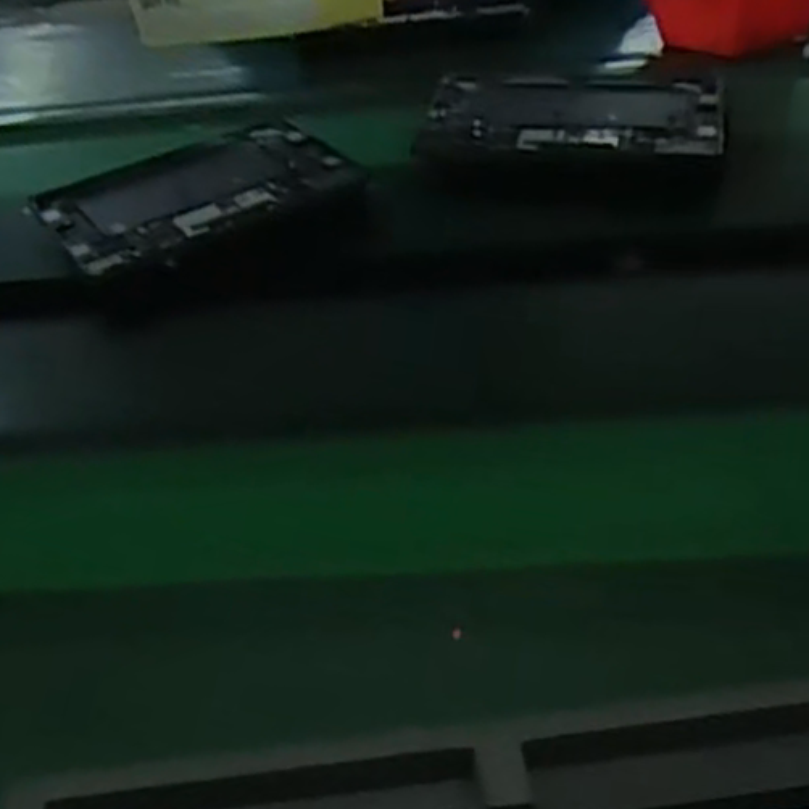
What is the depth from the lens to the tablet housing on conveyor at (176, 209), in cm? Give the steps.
Edges: (60, 246), (341, 154)
Actual size across the view ≈ 25.5 cm
Apparent size = √((341 - 60)² + (246 - 154)²) = 296 px
Focal length ≈ 1010 px
Depth = focal length · actual size / apparent size = 1010 · 25.5 / 296 = 87.0 cm
